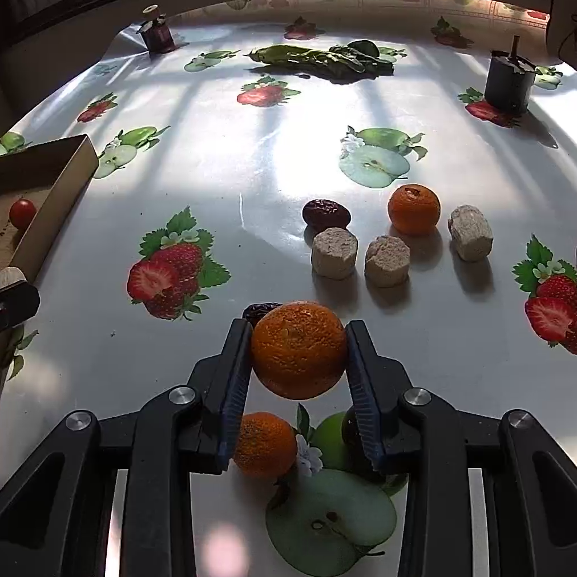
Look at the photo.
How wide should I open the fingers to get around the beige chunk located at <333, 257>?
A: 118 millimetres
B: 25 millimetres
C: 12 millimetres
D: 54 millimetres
B
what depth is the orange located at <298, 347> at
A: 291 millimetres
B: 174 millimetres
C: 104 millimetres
C
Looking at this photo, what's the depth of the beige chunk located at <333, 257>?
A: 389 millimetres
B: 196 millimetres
B
